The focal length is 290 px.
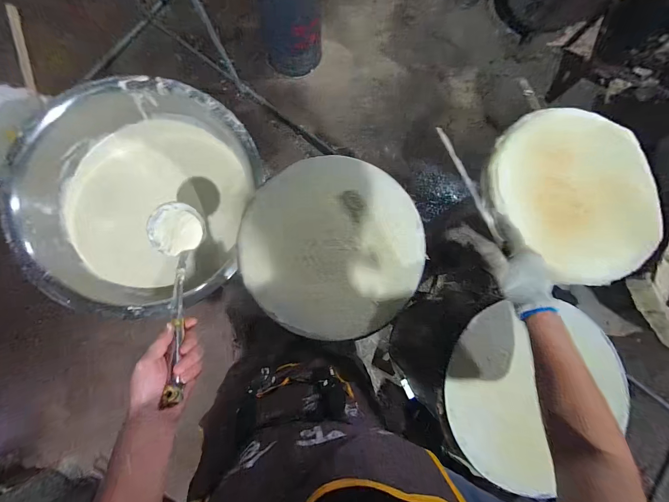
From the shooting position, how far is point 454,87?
173.7cm

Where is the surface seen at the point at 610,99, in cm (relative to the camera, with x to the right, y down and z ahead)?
(168.4, -92.5, 178.8)

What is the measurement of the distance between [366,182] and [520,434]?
585mm

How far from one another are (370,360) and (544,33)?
1.962 m

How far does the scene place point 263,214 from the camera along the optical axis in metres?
0.586

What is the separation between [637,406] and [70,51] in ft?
12.442

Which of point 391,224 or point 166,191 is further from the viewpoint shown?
point 166,191

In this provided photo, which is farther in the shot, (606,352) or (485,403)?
(606,352)

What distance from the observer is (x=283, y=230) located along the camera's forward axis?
598 millimetres

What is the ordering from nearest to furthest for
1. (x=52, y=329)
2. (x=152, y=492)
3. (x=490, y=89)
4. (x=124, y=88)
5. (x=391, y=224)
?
(x=152, y=492), (x=391, y=224), (x=124, y=88), (x=52, y=329), (x=490, y=89)

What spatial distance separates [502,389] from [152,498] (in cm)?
59.1

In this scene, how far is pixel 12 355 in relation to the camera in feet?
4.465

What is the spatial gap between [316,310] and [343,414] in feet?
0.717

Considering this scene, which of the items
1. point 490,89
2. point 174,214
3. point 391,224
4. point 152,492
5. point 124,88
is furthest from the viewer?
point 490,89

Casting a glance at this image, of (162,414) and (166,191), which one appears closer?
(162,414)

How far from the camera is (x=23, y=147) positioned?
663 mm

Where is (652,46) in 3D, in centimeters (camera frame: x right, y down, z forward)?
(149.4, -96.0, 137.6)

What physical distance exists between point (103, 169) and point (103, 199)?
79mm

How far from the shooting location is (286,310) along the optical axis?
605 mm

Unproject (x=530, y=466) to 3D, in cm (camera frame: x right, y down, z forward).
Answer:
(37.0, 40.8, 55.4)

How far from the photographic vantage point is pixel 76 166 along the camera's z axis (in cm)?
75.4

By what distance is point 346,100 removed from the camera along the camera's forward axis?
170.8cm

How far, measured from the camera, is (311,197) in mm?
603
